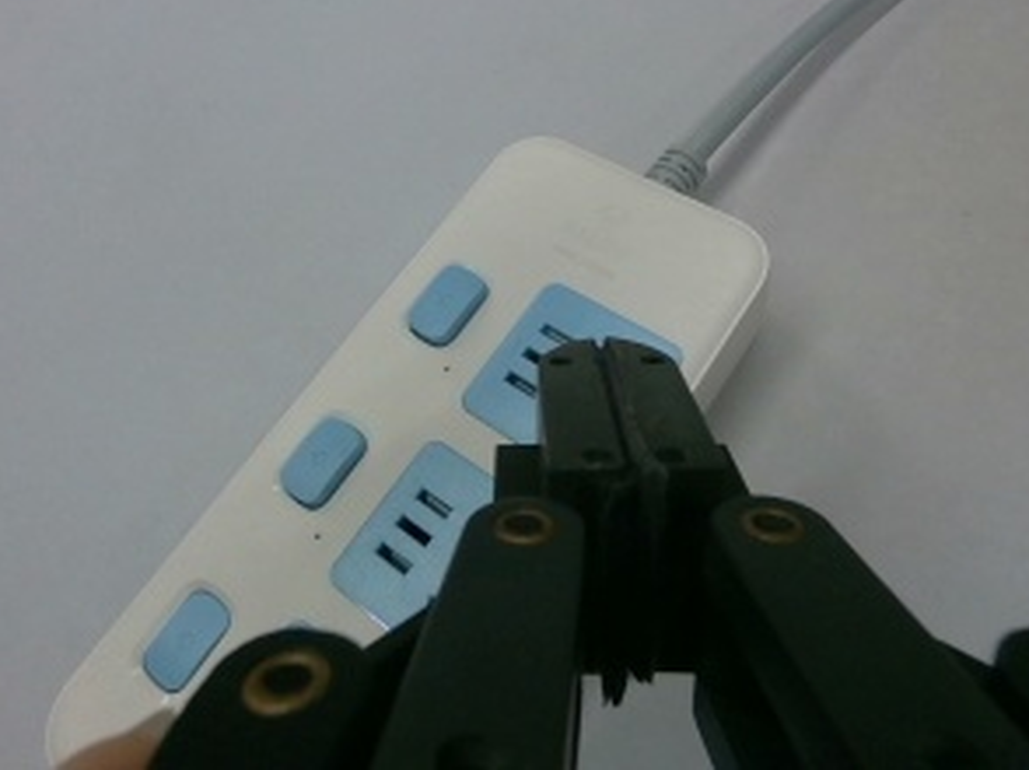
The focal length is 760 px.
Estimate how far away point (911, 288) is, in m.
0.184
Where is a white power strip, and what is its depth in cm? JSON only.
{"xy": [572, 253], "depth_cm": 16.9}
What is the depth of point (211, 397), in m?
0.206
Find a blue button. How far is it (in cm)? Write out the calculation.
Location: (453, 295)
Edge pixels: (420, 338), (472, 273)
Size in pixels = sqrt((472 - 420)^2 + (338 - 273)^2) = 83 px
Actual size: about 1.9 cm
Distance from the camera = focal length * actual size / size in pixels = 760 * 1.9 / 83 = 17.4 cm
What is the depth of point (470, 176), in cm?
22.3
